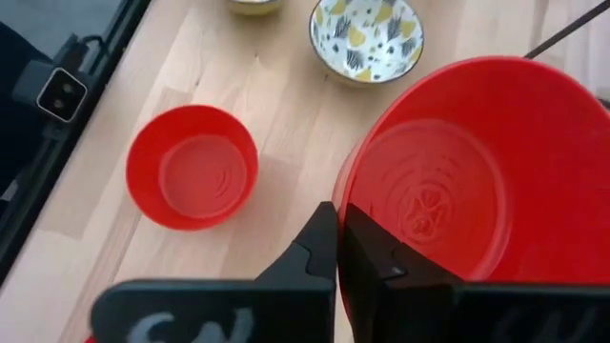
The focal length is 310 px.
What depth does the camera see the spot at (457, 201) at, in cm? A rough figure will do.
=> 15 centimetres
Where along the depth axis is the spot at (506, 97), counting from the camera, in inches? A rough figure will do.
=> 5 inches
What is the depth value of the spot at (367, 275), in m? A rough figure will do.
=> 0.07 metres
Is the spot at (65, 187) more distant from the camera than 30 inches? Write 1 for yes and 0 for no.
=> 0
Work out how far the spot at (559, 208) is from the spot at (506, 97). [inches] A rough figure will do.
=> 2 inches
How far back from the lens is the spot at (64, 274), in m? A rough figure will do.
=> 0.30 metres
